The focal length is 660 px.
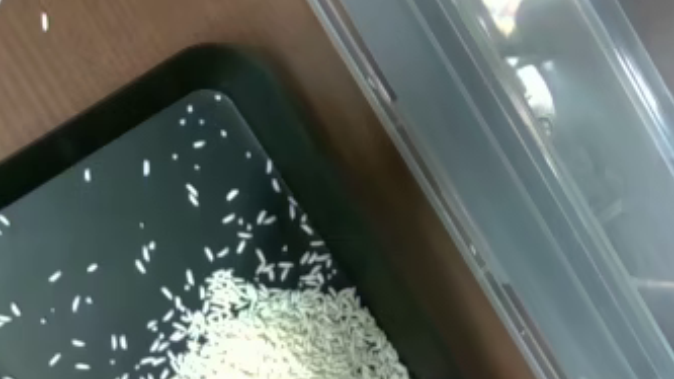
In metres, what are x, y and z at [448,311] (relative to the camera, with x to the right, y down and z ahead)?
(0.053, 0.059, 0.325)

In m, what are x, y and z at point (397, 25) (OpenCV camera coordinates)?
(0.024, -0.067, 0.278)

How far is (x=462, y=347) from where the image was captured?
1.070 feet

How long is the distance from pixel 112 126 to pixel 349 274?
12.7 cm

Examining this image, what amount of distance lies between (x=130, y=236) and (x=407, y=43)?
14.3cm

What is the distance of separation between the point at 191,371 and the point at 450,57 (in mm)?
171

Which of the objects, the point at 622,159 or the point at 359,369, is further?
the point at 622,159

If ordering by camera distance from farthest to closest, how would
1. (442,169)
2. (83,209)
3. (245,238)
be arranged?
(442,169)
(245,238)
(83,209)

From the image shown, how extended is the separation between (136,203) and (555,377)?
22.2 centimetres

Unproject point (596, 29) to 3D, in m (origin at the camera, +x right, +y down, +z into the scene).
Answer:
(0.132, -0.082, 0.356)

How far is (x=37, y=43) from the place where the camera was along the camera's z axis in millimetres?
278

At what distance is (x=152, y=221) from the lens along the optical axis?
28.4cm

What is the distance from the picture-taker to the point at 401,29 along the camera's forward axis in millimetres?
276

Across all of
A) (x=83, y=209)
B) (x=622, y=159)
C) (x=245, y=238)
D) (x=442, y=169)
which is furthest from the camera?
(x=622, y=159)

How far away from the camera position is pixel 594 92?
355mm

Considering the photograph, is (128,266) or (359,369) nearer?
(128,266)

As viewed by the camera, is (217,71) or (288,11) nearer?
(217,71)

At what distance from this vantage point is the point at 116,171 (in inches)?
11.02

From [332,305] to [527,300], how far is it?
9.5 cm

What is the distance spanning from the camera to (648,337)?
0.24 m

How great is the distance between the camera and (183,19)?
297 mm

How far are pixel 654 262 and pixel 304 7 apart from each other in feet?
0.73

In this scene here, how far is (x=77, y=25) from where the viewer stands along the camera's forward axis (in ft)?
0.93
